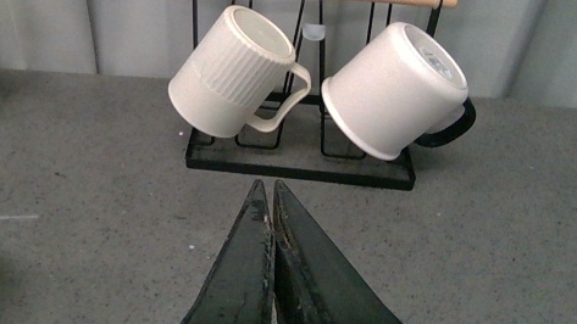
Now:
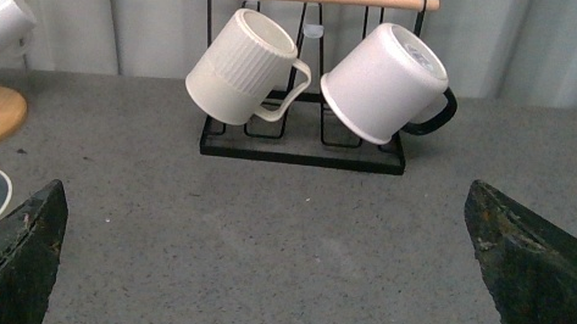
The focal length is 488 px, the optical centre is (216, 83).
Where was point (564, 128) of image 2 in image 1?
out of view
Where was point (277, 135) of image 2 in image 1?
[272, 145]
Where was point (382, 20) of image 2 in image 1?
[390, 16]
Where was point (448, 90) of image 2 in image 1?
[467, 100]
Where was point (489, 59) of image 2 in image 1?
[503, 55]
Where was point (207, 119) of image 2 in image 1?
[194, 129]
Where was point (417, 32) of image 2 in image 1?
[431, 31]
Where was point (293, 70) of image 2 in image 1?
[290, 74]
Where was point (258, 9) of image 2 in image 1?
[250, 4]
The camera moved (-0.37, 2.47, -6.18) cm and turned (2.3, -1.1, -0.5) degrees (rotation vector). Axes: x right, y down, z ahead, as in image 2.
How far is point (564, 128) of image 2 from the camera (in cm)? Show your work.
Match in image 1: out of view, so can't triangulate
Depth ≈ 59.4 cm
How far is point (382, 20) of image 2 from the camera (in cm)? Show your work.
Match in image 1: (390, 16)
Lens distortion: small
Without the rotation = (390, 16) rotated by (-2.3, 1.1, 0.5) degrees = (400, 37)
Parallax in x = 400 - 382 = 18 px
Pixels from centre = 400 - 216 = 184 px
Depth = (focal length * move right - pixels from centre * move ahead) / parallax = (488 * (-0.37) - 184 * (-6.18)) / 18 = (-180.56 - (-1137.12)) / 18 = 956.56 / 18 = 53.1 cm
